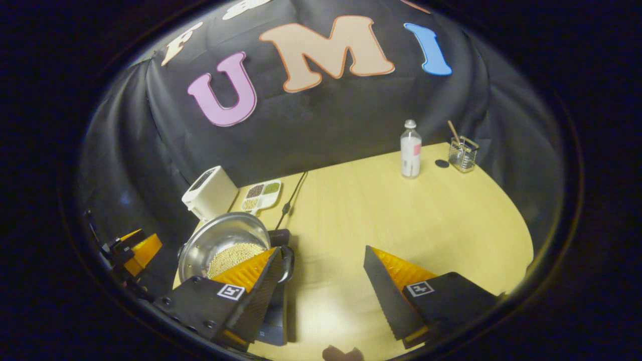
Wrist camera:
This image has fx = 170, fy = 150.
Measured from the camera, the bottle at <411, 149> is 38.9 cm away.
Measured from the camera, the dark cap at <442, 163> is 46.0 cm away.
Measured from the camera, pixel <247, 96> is 41.1 cm away.
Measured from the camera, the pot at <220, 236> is 33.8 cm away.
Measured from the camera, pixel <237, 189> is 64.7 cm away.
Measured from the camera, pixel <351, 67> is 36.0 cm away.
